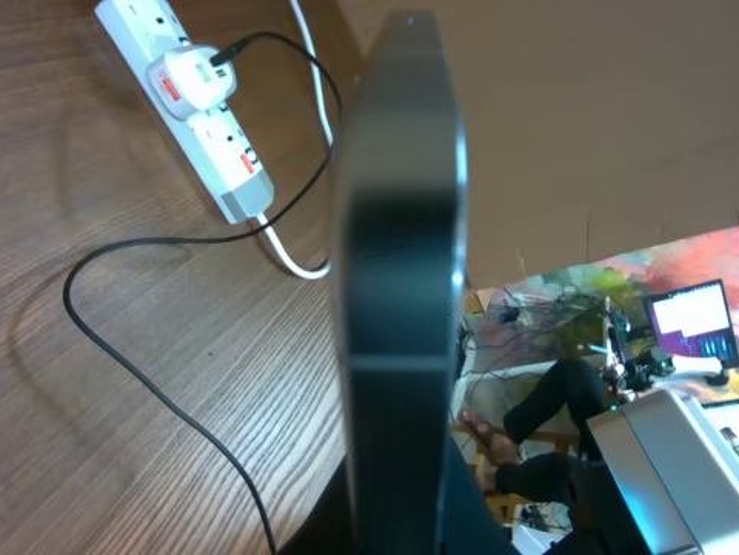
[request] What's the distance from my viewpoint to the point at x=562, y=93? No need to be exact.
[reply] around 0.66 metres
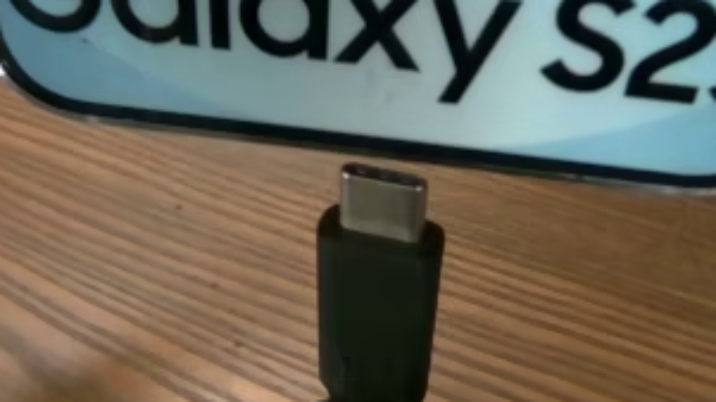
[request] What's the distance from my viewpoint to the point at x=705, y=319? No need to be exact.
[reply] around 0.30 metres
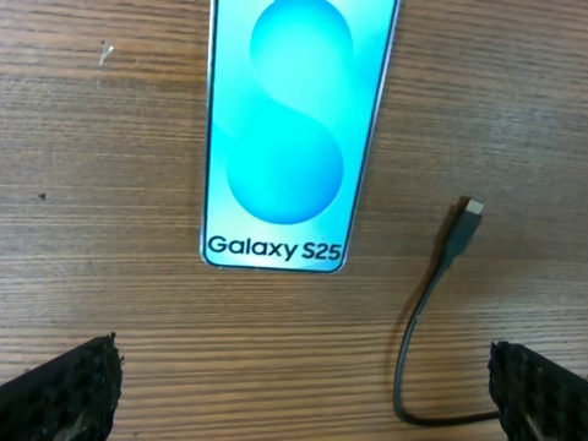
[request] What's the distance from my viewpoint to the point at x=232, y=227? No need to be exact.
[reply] around 0.18 metres
